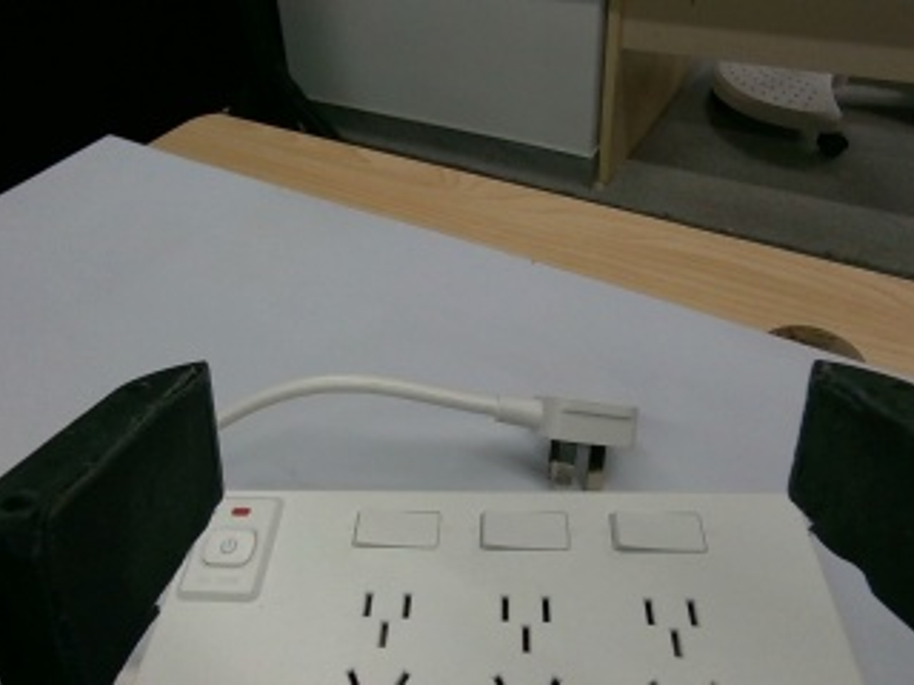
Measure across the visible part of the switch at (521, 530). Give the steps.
True size: about 2.8 cm
Opposite edges: (484, 530), (566, 530)
Size in pixels = 566 - 484 = 82 px
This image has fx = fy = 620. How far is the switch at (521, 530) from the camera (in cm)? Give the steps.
Depth = focal length * true size / size in pixels = 620 * 2.8 / 82 = 21.2 cm
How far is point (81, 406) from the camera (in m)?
0.31
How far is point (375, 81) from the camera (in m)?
1.60
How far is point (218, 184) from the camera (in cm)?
45.1
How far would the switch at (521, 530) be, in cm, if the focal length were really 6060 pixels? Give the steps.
Depth = focal length * true size / size in pixels = 6060 * 2.8 / 82 = 206.9 cm
